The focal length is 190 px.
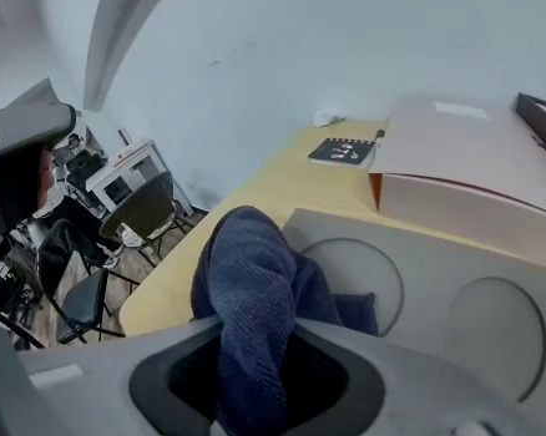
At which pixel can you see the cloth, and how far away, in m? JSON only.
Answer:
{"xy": [248, 284], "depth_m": 0.086}

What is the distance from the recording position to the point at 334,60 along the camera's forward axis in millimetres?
357

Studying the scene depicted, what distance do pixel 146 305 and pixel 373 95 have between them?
1.931ft

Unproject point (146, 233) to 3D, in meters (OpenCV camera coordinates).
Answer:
(-0.690, 0.082, 0.903)

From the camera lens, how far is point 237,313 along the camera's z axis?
0.255ft

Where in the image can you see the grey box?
(466, 319)

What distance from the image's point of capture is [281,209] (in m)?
0.27

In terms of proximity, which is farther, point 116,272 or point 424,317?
point 116,272

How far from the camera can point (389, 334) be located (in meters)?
0.09

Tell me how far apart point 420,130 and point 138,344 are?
0.34 m

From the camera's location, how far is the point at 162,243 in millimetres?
1544

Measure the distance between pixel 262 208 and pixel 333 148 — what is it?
179mm

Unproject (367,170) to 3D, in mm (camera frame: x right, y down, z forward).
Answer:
(143, -73, 268)

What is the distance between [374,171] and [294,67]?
42.3 cm

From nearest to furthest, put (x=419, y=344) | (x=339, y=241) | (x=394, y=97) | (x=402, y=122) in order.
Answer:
(x=419, y=344), (x=339, y=241), (x=402, y=122), (x=394, y=97)

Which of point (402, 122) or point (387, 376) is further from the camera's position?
point (402, 122)

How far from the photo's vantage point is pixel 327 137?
393 mm

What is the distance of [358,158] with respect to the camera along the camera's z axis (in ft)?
0.94

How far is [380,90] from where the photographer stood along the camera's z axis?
0.35 metres
